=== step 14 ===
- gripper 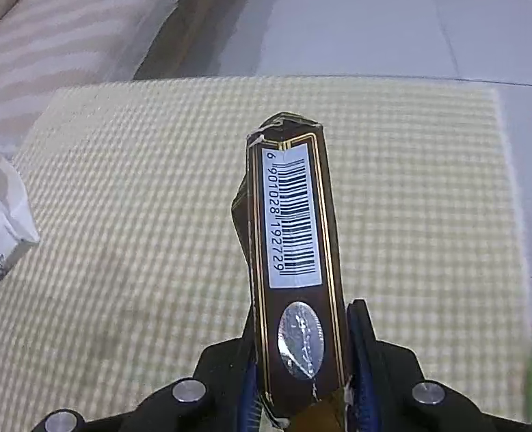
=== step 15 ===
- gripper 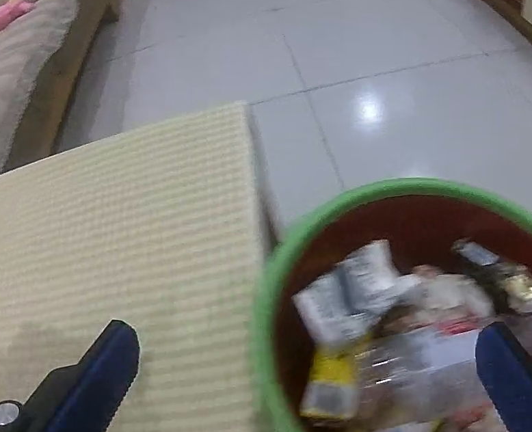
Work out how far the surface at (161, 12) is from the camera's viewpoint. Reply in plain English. Seen from the camera, the surface at (161, 12) lies at a depth of 174.5 centimeters.
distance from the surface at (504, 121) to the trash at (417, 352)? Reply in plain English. The 3D distance between the surface at (504, 121) and the trash at (417, 352) comes to 92.9 centimeters.
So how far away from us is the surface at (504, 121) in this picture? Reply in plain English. Along the camera's viewing axis, the surface at (504, 121) is 93.6 centimeters out.
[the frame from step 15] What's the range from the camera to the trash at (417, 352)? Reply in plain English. As far as I can tell, the trash at (417, 352) is 23.6 centimeters from the camera.
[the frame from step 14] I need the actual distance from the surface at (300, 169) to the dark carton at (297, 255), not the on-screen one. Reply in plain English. The direct distance between the surface at (300, 169) and the dark carton at (297, 255) works out to 2.1 centimeters.
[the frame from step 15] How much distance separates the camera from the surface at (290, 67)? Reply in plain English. The camera is separated from the surface at (290, 67) by 124.0 centimeters.
